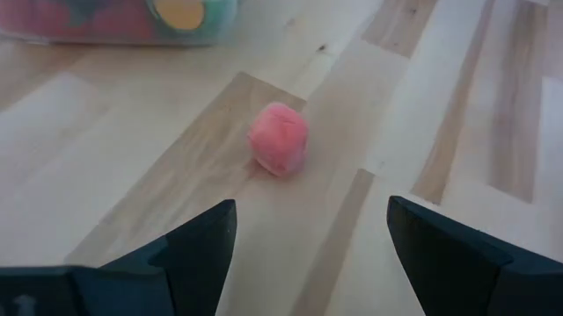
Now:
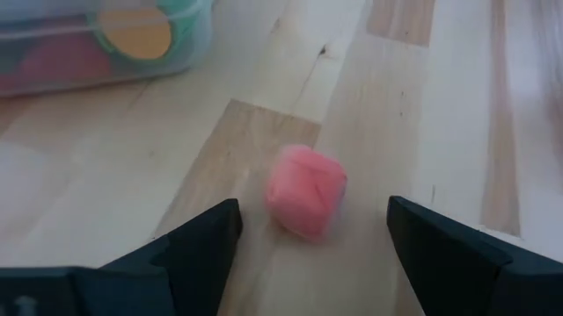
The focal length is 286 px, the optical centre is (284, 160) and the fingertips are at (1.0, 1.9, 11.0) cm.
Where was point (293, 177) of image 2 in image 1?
[269, 122]
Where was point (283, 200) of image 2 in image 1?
[259, 138]
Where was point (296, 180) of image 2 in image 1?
[270, 125]
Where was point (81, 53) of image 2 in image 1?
[135, 16]
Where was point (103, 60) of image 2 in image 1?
[149, 24]
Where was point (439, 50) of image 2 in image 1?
[419, 63]
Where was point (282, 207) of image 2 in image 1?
[257, 143]
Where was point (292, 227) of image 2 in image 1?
[262, 161]
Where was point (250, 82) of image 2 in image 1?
[258, 61]
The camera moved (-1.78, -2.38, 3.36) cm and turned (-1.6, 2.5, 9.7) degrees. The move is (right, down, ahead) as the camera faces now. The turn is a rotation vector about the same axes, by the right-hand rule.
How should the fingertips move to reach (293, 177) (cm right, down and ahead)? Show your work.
In image 1: (269, 122)
Lens distortion: small
With the camera's turn undone = (269, 122) rotated by (1.6, -2.5, -9.7) degrees = (249, 118)
Shift in y = 118 − 177 = -59 px
Pixels from centre = 118 − 160 = -42 px
Depth = (focal length × move down − pixels from centre × move ahead) ÷ shift = (286 × (-2.38) − (-42) × 3.36) ÷ (-59) = (-680.68 − (-141.12)) ÷ (-59) = -539.56 ÷ (-59) = 9.1 cm
Right of the camera = (x − centre x) × depth ÷ focal length = (293 − 284) × 9.1 ÷ 286 = 0.3 cm
Down from the camera = (y − centre y) × depth ÷ focal length = (177 − 160) × 9.1 ÷ 286 = 0.5 cm
From the fingertips = (right, down, depth) − fingertips = (0.3, 0.5, 9.1) − (1.0, 1.9, 11.0) = (-0.7, -1.4, -1.9) cm
Between the fingers? no
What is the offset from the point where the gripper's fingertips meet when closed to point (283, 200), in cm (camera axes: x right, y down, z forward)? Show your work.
In image 1: (259, 138)
Lens distortion: small
With the camera's turn undone = (259, 138) rotated by (1.6, -2.5, -9.7) degrees = (242, 135)
Shift in y = 135 − 200 = -65 px
Pixels from centre = 135 − 160 = -25 px
Depth = (focal length × move down − pixels from centre × move ahead) ÷ shift = (286 × (-2.38) − (-25) × 3.36) ÷ (-65) = (-680.68 − (-84)) ÷ (-65) = -596.68 ÷ (-65) = 9.2 cm
Right of the camera = (x − centre x) × depth ÷ focal length = (283 − 284) × 9.2 ÷ 286 = 0.0 cm
Down from the camera = (y − centre y) × depth ÷ focal length = (200 − 160) × 9.2 ÷ 286 = 1.3 cm
From the fingertips = (right, down, depth) − fingertips = (0.0, 1.3, 9.2) − (1.0, 1.9, 11.0) = (-1.0, -0.6, -1.8) cm
Between the fingers? maybe
